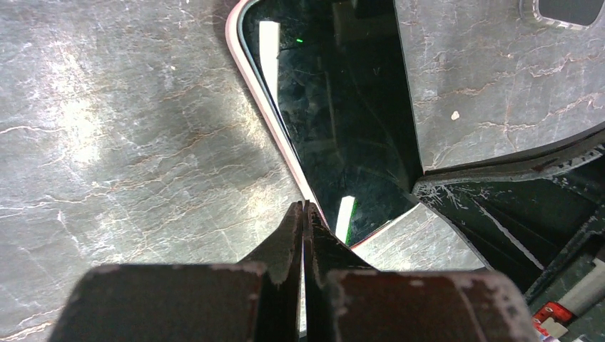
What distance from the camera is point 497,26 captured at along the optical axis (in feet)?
0.633

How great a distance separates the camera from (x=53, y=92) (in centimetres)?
11.7

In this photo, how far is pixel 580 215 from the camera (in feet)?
0.382

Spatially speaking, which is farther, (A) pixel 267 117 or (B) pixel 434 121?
(B) pixel 434 121

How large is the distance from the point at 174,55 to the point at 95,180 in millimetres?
64

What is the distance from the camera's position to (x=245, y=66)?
135mm

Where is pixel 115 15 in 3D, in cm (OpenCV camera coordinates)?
(-7.3, -5.9, 11.6)

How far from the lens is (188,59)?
131 mm

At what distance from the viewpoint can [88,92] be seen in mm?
121

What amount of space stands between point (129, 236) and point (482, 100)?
23.1cm

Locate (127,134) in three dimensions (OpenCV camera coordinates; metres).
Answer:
(-0.078, -0.016, 0.132)

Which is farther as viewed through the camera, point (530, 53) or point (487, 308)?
point (530, 53)

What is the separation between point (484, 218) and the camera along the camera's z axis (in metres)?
0.158

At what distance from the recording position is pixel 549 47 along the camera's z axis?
21.9cm

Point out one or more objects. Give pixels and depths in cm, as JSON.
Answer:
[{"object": "phone", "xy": [334, 107], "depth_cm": 15.6}]

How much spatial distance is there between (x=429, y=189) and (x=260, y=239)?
10.4 cm

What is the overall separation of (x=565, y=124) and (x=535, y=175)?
0.194 m

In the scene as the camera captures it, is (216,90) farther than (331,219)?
No
